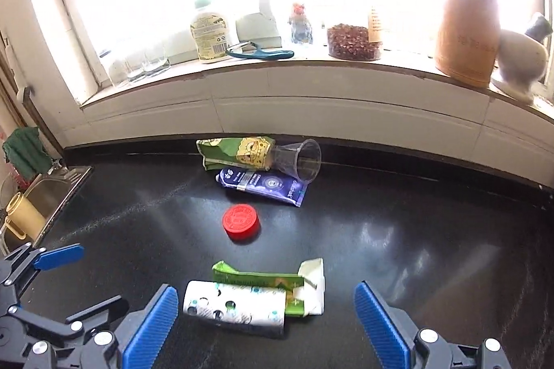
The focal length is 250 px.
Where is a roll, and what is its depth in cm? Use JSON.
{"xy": [235, 307], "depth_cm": 24.7}
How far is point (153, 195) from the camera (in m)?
0.437
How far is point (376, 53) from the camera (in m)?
0.259
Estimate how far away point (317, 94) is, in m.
0.328
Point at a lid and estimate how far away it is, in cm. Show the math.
Position in the image: (241, 217)
Opposite edges: (235, 204), (246, 241)
Span in pixels = sqrt((246 - 235)**2 + (241 - 204)**2) = 39 px
True span ~ 5.6 cm
Depth = focal length * true span / span in pixels = 250 * 5.6 / 39 = 35.9 cm
